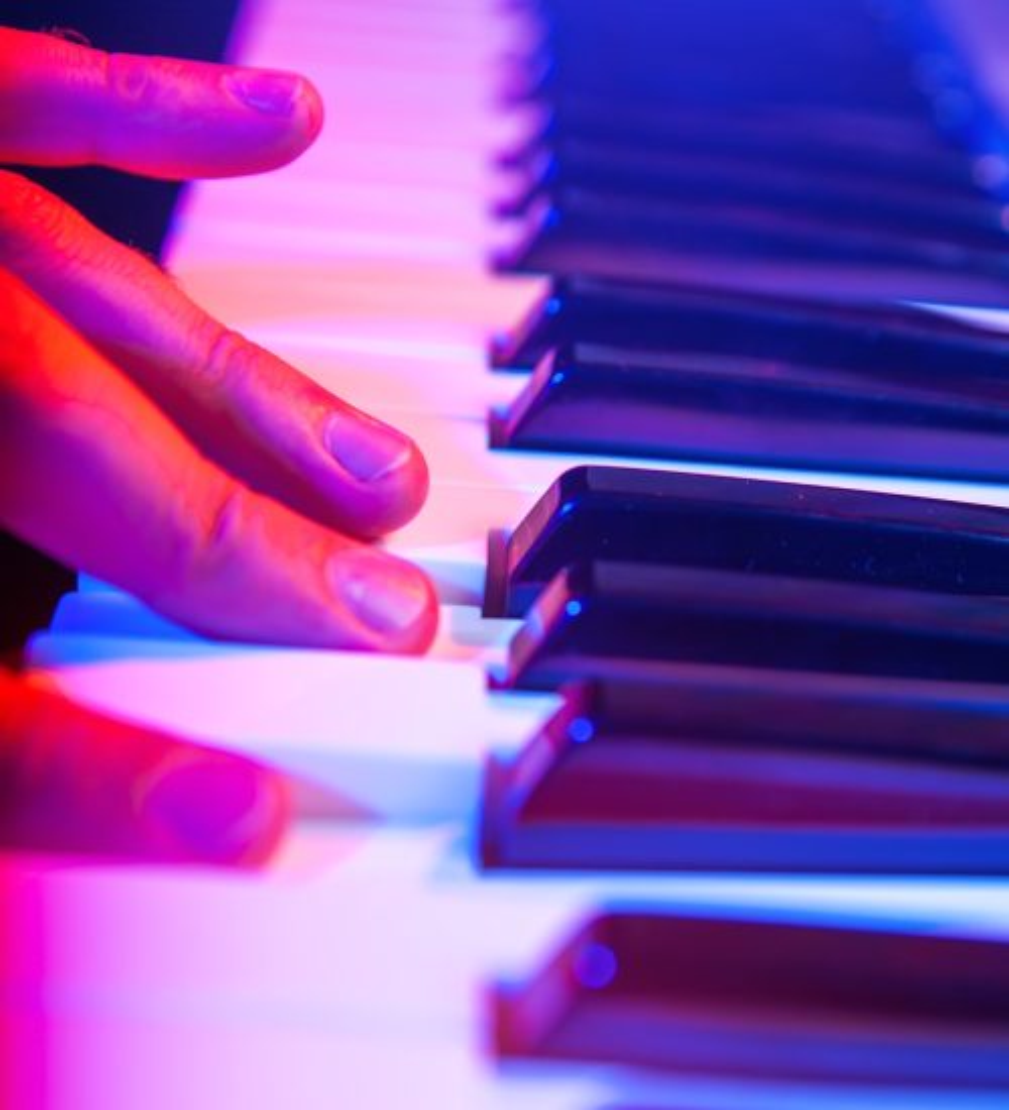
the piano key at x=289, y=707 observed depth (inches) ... 7.5
